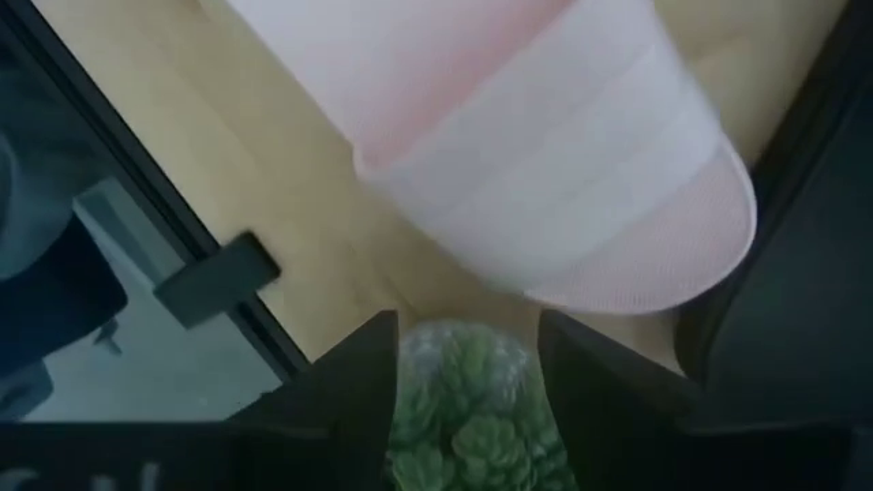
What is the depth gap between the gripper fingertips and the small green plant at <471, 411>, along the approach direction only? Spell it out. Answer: three centimetres
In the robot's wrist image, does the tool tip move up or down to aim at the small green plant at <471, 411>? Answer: down
